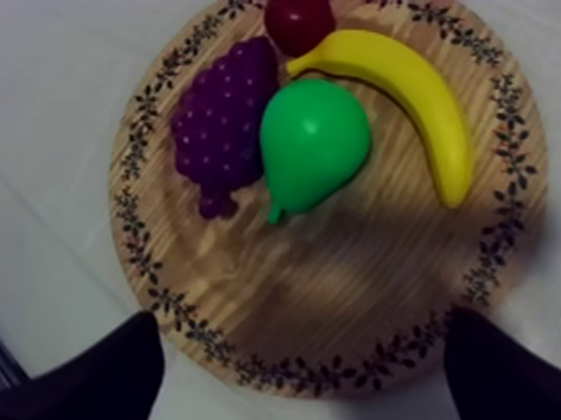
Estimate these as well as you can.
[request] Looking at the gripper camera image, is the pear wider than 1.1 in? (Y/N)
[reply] Y
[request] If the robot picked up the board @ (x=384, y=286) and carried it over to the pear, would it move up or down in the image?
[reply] up
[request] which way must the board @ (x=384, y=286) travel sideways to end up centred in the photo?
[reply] left
